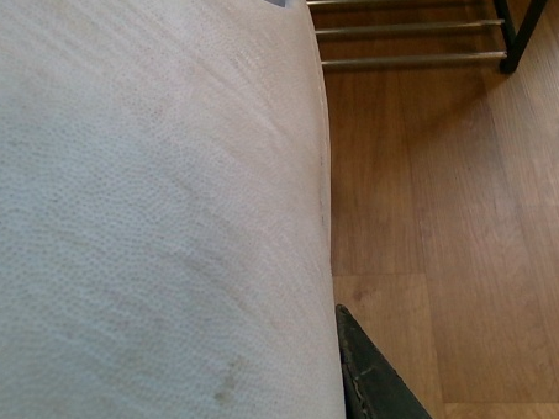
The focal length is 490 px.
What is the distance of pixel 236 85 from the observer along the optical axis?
2.59 inches

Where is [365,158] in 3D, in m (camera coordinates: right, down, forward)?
(0.108, -0.064, 0.615)

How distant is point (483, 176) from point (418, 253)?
0.130 meters

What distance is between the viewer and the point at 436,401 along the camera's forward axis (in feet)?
1.556

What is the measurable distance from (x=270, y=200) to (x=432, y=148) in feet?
1.903

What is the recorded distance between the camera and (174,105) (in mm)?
66

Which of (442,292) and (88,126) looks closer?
(88,126)

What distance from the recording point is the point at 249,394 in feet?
0.201

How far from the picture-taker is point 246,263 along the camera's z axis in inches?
2.53

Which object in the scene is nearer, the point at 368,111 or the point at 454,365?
the point at 454,365

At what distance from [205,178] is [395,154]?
568 mm

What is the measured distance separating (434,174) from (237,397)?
1.872 ft

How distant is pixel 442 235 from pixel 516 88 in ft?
0.805

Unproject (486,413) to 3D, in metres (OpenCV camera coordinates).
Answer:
(0.197, 0.195, 0.463)

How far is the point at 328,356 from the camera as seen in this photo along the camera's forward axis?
0.073 m

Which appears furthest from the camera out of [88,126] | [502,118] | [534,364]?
[502,118]

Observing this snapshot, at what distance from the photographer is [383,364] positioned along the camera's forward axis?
0.075m

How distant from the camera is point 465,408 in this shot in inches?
18.42

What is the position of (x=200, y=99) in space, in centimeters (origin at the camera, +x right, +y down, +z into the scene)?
(-1.0, -1.4, 6.4)

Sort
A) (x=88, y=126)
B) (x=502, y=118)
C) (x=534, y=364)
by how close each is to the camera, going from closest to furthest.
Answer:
(x=88, y=126), (x=534, y=364), (x=502, y=118)

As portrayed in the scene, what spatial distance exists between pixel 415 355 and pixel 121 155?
1.592ft

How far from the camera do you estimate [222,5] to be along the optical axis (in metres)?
0.072
